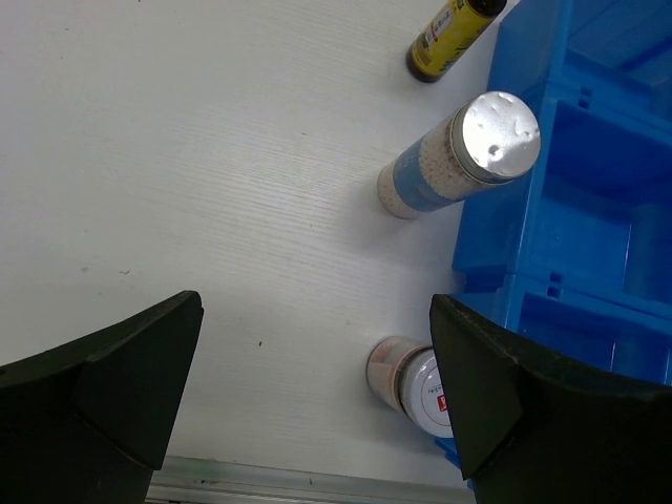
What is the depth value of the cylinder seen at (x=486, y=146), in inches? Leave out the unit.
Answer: 9.9
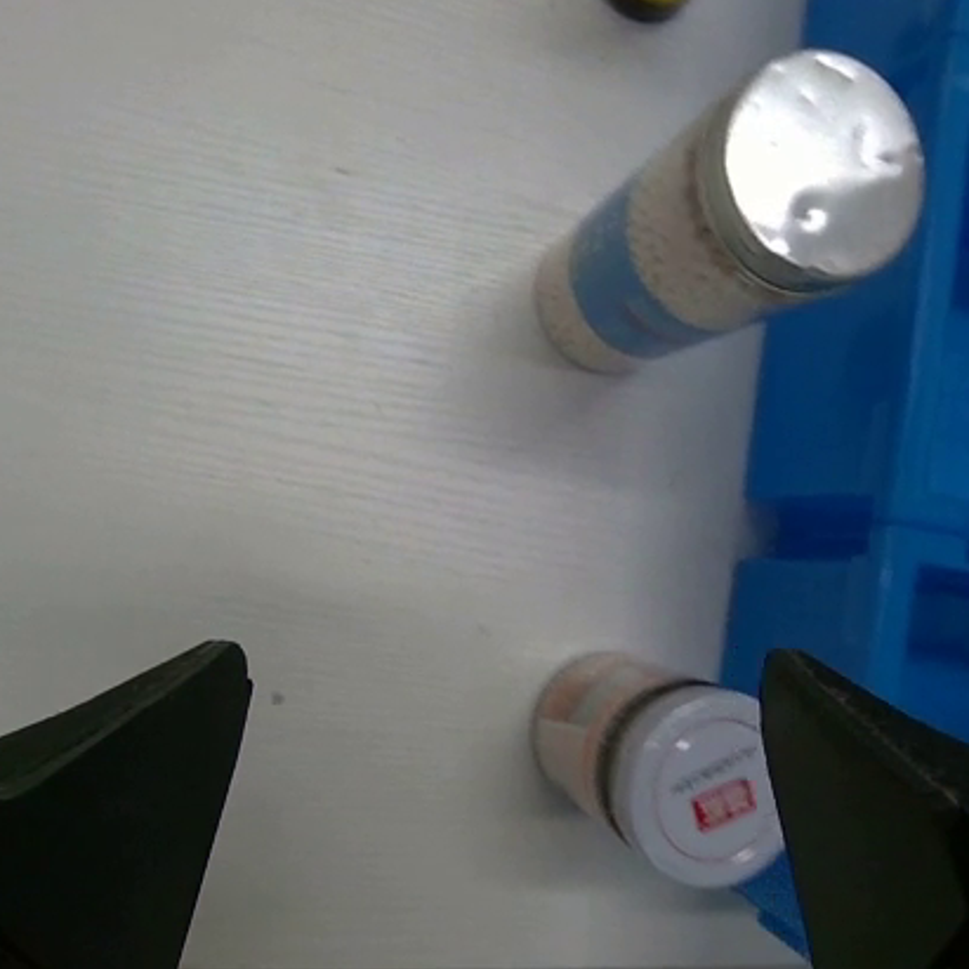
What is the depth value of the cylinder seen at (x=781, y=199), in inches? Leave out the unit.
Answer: 8.8
